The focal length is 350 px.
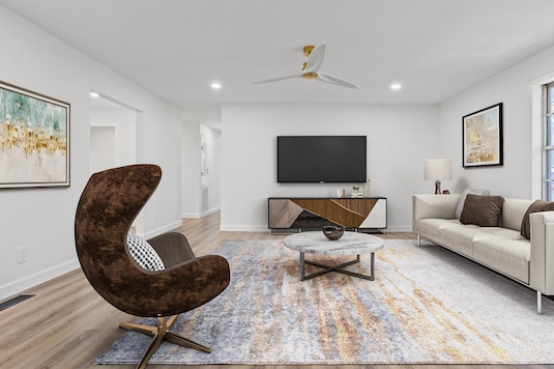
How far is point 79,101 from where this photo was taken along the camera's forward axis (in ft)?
13.6

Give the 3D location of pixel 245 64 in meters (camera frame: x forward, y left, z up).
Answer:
(4.41, 0.38, 1.50)

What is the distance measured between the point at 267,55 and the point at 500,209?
330 centimetres

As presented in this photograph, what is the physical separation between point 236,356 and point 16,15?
3.47 m

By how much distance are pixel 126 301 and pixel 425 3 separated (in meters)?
3.03

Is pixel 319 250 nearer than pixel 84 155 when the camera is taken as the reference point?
Yes

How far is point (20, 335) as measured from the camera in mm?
2361

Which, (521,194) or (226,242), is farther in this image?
(226,242)

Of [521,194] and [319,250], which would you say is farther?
[521,194]

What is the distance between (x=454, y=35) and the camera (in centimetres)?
343

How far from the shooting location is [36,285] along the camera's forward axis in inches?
136

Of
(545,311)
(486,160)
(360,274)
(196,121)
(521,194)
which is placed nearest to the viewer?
(545,311)

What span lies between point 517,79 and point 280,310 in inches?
162

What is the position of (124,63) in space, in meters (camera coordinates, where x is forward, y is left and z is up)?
(4.50, 1.90, 1.52)

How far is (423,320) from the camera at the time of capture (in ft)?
7.85

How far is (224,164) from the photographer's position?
6.71m

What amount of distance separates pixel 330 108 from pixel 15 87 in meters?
4.83

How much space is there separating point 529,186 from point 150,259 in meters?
4.32

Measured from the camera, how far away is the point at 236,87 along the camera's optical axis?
5.52 meters

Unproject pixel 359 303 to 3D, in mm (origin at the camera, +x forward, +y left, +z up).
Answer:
(2763, -665, -947)

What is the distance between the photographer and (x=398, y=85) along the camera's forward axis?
531 cm

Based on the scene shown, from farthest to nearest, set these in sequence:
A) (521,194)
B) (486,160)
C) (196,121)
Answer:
1. (196,121)
2. (486,160)
3. (521,194)

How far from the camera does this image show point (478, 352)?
6.32ft
